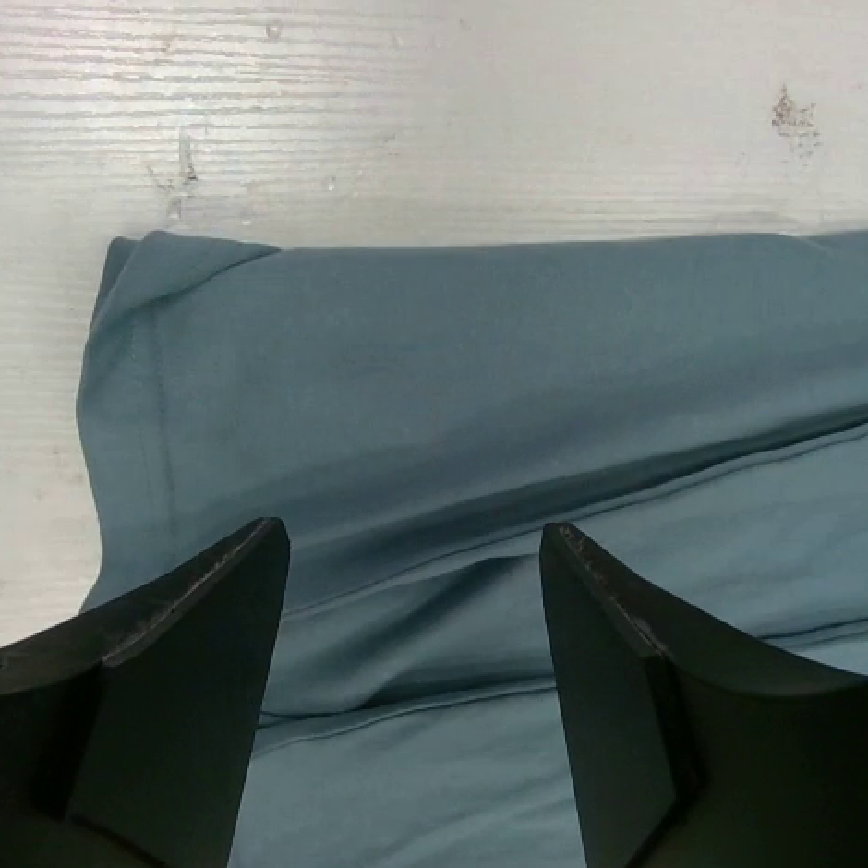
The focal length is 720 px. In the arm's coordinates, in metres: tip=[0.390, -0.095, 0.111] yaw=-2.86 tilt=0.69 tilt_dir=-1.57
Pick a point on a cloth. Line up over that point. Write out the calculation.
Cloth: pixel (785, 423)
Where the gripper would land: (360, 445)
Gap right in the image ≈ 0.153 m
Gap up in the image ≈ 0.004 m
Image right, in the arm's axes = (cos(yaw), sin(yaw)) = (cos(-2.86), sin(-2.86)) = (-0.961, -0.278)
Image up, in the arm's axes = (-sin(yaw), cos(yaw)) = (0.278, -0.961)
Move = gap right * image right + gap up * image up = 0.153 * (-0.961, -0.278) + 0.004 * (0.278, -0.961) = (-0.146, -0.046) m
New position = tip + move = (0.390, -0.095) + (-0.146, -0.046) = (0.244, -0.141) m
Length of the move = sqrt((-0.146)^2 + (-0.046)^2) = 0.153 m
Lined up before moving (within 0.02 m)? 0.153 >= 0.02, so no
